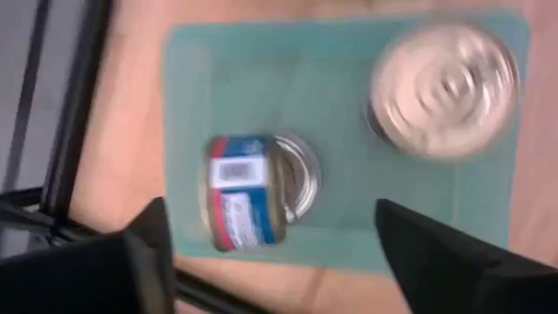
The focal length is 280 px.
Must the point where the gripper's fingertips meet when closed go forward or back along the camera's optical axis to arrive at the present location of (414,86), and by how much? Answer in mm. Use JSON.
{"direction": "forward", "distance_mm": 79}

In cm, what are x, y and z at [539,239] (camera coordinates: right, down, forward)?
(23.7, 7.3, 25.6)

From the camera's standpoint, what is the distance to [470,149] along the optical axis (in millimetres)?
189

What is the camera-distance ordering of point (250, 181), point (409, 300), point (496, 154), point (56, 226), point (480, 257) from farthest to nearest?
point (56, 226)
point (496, 154)
point (250, 181)
point (409, 300)
point (480, 257)

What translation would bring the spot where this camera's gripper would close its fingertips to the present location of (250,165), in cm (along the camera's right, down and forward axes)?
(-2.9, -1.6, 6.2)

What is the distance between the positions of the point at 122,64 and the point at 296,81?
0.626ft

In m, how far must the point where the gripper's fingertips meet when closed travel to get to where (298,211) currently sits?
0.167

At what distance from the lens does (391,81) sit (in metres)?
0.189

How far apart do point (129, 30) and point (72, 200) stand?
0.685ft

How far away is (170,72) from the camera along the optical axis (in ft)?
0.956

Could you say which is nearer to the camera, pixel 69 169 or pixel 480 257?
pixel 480 257

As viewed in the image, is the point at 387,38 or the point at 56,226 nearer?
the point at 387,38

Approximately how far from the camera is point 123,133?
0.310 meters

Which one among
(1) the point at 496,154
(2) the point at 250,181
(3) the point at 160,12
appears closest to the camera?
(2) the point at 250,181

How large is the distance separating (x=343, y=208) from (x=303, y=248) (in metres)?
0.057

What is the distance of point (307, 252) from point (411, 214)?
0.684 feet

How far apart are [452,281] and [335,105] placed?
0.698 ft

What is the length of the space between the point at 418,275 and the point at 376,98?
0.453ft

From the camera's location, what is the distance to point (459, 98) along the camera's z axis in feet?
0.611

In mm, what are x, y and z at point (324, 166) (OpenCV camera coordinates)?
(42, 6, 272)

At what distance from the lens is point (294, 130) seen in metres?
0.274

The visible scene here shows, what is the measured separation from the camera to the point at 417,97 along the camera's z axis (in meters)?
0.189

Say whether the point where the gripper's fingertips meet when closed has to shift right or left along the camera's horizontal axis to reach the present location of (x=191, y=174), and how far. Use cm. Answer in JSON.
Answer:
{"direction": "left", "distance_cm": 10.5}

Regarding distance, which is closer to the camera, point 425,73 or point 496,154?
point 425,73

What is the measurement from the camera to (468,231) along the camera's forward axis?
25.6 centimetres

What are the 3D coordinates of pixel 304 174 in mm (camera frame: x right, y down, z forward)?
(22, 14, 272)

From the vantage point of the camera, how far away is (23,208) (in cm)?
33.0
